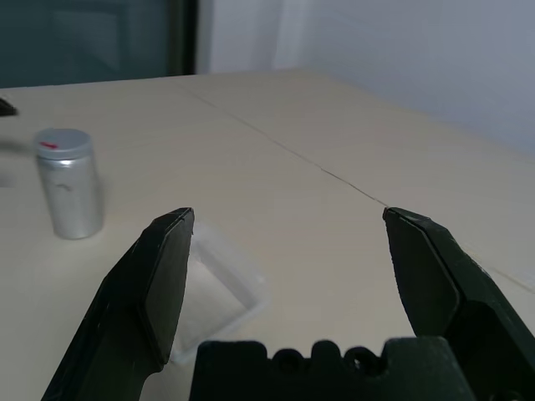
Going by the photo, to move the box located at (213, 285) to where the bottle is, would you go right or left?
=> Left
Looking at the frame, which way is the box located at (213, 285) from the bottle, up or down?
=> Down
